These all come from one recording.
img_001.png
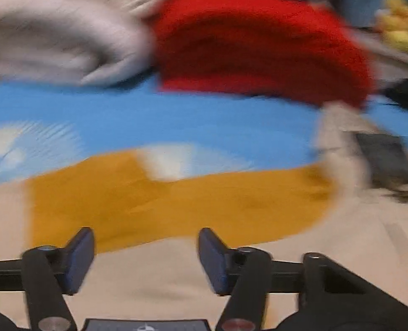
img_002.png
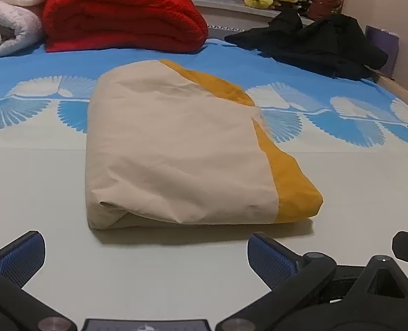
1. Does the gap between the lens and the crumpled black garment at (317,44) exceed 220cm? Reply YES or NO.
NO
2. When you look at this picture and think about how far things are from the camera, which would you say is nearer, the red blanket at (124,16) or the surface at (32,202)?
the surface at (32,202)
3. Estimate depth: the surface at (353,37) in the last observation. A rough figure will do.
113cm
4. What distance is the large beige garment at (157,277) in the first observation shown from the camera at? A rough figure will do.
26cm
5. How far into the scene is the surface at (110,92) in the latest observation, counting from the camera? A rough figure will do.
48cm
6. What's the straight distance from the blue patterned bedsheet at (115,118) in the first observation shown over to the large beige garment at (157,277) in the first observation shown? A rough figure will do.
39cm
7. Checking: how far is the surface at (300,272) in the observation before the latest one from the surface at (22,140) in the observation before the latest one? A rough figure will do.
52cm
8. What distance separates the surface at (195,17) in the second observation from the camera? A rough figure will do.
101cm
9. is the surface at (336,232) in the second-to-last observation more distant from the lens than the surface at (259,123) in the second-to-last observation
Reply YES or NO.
NO
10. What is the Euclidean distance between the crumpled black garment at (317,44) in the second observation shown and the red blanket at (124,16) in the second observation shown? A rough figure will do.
79cm
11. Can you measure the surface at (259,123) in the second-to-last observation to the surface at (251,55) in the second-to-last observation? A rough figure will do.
18cm
